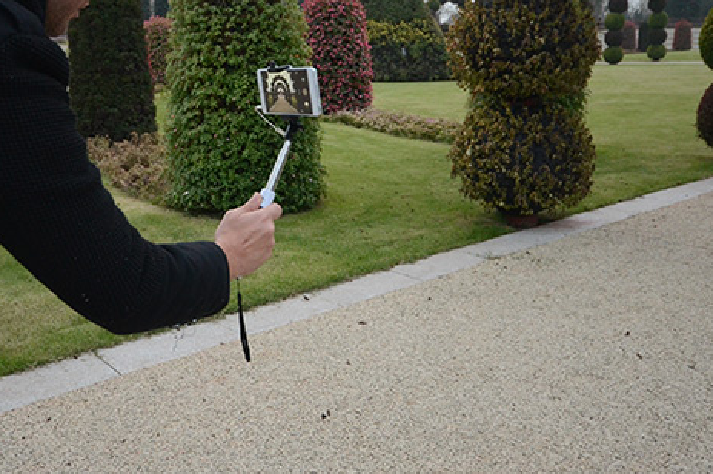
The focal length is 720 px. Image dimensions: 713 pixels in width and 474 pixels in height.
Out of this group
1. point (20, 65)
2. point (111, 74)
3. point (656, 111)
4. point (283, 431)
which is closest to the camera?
point (20, 65)

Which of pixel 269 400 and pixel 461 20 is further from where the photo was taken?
pixel 461 20

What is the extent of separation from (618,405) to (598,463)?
576 mm

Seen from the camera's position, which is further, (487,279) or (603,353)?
(487,279)

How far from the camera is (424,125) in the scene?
14.0 m

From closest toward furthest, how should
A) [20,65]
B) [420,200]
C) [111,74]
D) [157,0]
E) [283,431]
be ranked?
1. [20,65]
2. [283,431]
3. [420,200]
4. [111,74]
5. [157,0]

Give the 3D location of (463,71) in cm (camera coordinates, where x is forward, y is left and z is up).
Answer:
(677, -100, 156)

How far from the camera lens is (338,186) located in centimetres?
907

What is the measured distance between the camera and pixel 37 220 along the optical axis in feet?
3.66

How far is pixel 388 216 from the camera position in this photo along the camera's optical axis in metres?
7.57

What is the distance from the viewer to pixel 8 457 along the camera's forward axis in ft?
10.2

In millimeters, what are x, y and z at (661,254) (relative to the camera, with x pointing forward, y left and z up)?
(6341, -2548, -130)

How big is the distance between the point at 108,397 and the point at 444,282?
272 cm

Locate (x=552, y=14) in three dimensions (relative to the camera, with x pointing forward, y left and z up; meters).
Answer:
(6.42, -1.73, 1.97)

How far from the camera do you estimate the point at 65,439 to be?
10.7ft

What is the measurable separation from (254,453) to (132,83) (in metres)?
9.13

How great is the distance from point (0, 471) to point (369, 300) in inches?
105

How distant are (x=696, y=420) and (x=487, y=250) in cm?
293

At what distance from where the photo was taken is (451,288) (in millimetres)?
5403

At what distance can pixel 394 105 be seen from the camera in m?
18.2

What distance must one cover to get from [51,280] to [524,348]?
3573 millimetres

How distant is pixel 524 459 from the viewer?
326 cm

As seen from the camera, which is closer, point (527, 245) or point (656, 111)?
point (527, 245)
